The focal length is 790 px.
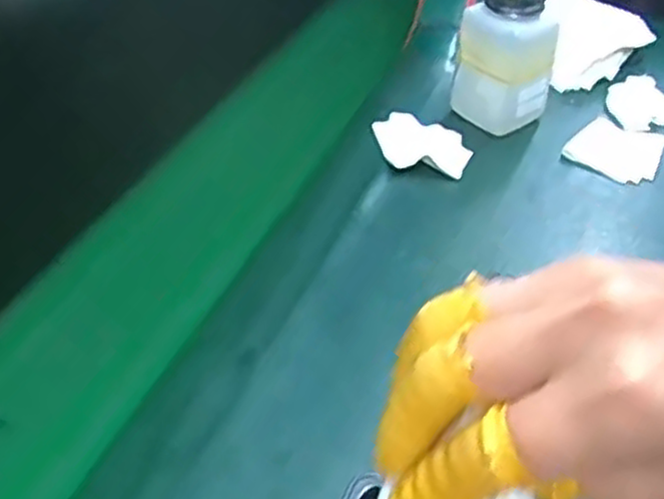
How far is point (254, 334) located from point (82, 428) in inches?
3.66

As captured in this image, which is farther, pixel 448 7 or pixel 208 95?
pixel 208 95

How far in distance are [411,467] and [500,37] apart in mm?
343

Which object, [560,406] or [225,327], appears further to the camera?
[225,327]

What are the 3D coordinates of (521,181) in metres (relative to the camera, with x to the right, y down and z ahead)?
(0.124, -0.044, 0.510)

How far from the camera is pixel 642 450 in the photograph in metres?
0.20

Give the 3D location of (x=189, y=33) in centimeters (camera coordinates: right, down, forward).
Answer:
(-14.5, -22.0, 80.5)

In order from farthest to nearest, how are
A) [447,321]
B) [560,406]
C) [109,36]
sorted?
[109,36], [447,321], [560,406]

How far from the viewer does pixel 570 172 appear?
1.682ft

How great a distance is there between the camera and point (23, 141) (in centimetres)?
79.6

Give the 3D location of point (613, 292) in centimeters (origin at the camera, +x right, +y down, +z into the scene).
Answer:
(7.4, 1.1, 20.4)

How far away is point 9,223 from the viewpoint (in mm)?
802

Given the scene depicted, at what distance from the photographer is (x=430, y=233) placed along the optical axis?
0.47 m

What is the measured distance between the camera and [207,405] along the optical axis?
37.7cm

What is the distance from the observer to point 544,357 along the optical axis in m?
0.21

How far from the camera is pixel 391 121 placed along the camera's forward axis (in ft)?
1.77

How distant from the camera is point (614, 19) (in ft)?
2.10

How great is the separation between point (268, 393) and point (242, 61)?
1.689 ft

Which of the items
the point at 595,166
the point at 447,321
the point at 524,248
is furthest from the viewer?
the point at 595,166

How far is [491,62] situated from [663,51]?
0.642 feet

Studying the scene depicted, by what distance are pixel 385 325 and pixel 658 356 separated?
22.4 cm

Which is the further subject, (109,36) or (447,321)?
(109,36)

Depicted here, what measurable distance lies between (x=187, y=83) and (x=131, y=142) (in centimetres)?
8.6
